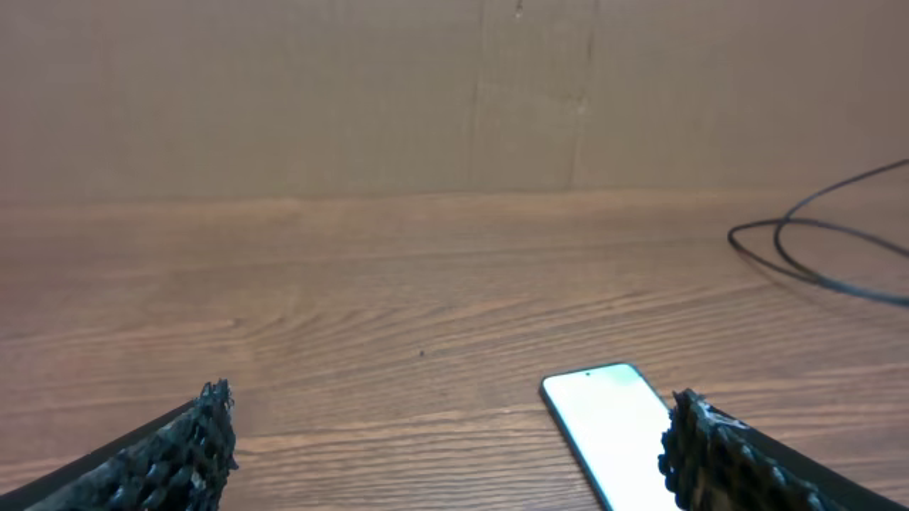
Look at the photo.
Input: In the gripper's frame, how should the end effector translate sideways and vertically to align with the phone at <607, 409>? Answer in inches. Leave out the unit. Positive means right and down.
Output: [4.0, 6.0]
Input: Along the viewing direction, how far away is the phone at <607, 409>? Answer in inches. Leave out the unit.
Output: 12.0
